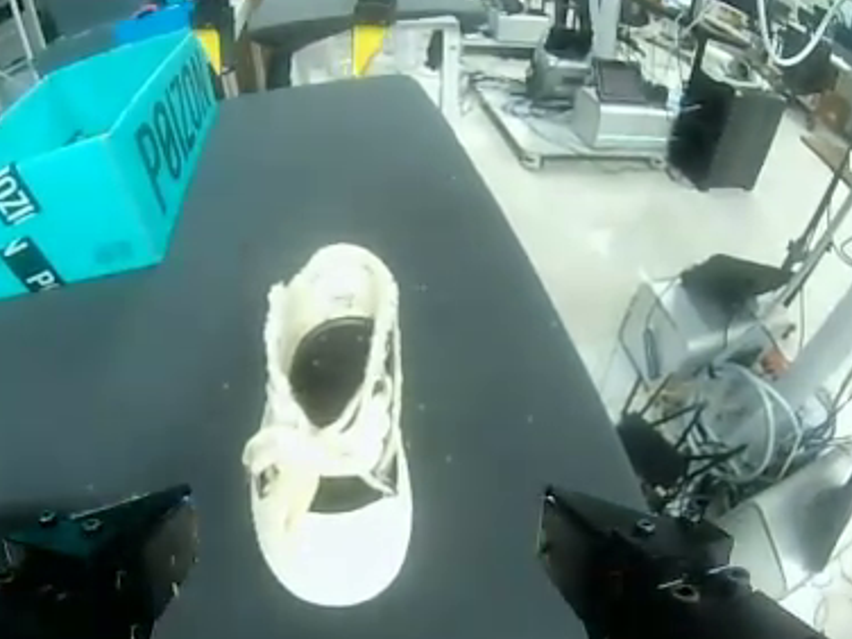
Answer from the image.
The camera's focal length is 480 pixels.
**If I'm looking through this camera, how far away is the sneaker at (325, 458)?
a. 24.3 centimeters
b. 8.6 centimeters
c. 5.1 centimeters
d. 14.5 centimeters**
a. 24.3 centimeters

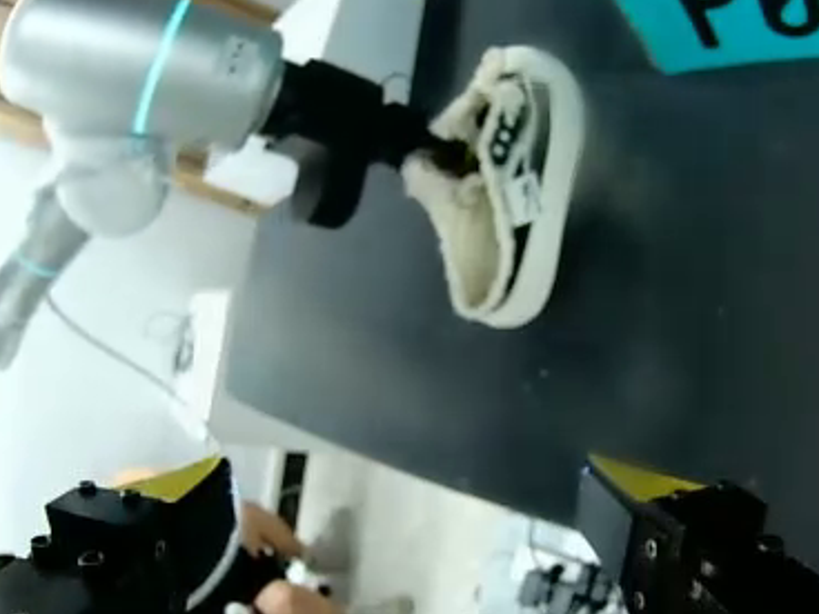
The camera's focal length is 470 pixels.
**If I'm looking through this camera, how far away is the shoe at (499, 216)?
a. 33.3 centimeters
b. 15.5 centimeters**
a. 33.3 centimeters

